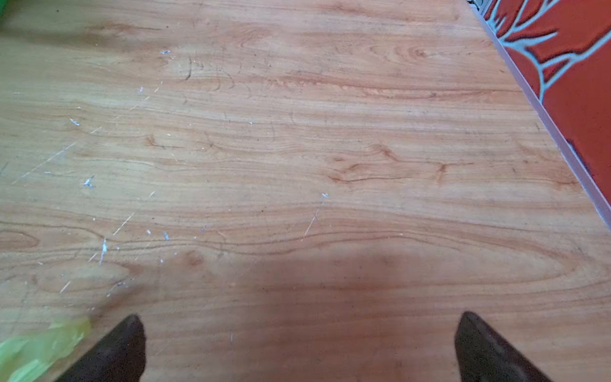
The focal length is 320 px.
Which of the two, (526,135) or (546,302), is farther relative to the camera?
(526,135)

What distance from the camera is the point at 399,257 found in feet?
0.63

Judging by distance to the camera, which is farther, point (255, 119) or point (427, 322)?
point (255, 119)

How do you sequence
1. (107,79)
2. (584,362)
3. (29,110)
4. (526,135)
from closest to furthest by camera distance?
(584,362) < (29,110) < (107,79) < (526,135)

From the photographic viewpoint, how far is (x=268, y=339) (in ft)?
0.54

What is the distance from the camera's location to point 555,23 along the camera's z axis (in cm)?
31.0

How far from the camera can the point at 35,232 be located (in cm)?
17.2

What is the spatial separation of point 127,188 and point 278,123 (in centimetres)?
10.5

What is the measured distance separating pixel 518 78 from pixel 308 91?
209 millimetres

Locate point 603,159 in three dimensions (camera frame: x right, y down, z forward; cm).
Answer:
(25.1, -2.6, 27.3)

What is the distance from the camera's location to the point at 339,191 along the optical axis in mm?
209

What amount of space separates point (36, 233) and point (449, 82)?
1.032ft

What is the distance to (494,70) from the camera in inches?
11.90

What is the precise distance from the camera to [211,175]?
7.96 inches

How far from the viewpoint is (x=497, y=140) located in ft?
0.83

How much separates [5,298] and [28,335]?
2.3cm

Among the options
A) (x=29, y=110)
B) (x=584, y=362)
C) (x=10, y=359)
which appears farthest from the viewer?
(x=29, y=110)

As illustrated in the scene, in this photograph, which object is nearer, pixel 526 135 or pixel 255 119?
pixel 255 119

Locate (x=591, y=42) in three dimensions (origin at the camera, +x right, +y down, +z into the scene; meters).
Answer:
(0.256, -0.124, 0.277)

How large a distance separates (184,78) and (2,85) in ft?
0.40

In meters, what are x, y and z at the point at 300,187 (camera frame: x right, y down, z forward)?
(-0.003, -0.003, 0.207)

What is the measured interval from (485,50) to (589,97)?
9.5 cm

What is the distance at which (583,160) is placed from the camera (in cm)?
29.0
